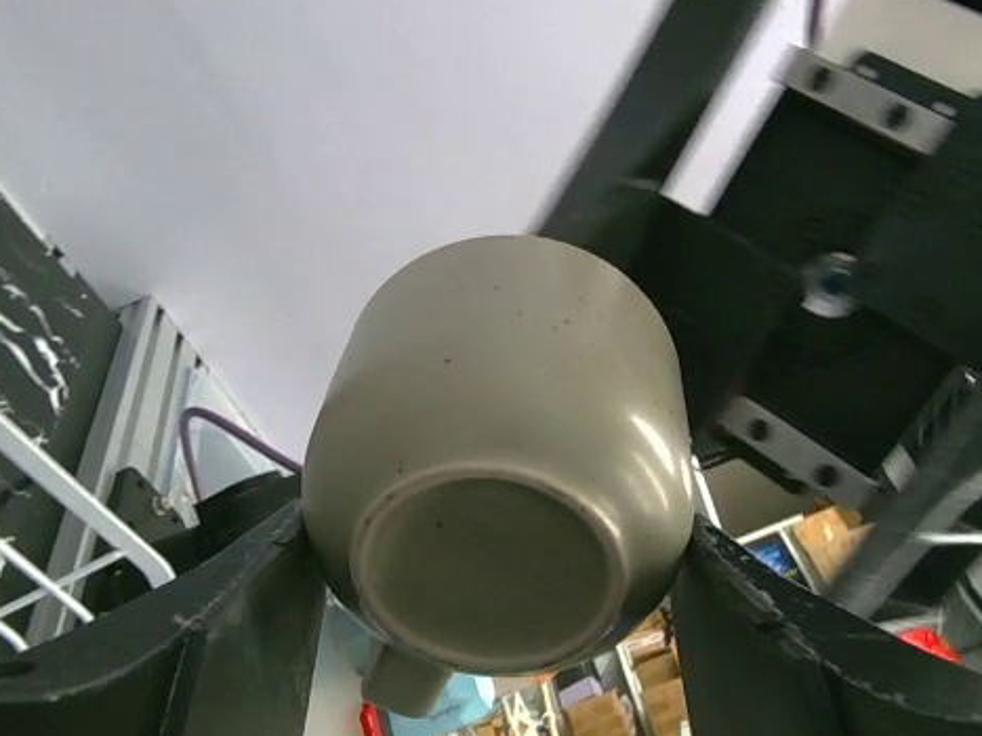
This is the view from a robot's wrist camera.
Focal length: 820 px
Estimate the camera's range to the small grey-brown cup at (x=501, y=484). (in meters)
0.109 m.
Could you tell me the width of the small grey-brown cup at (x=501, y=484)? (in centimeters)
I'd say 5.9 cm.
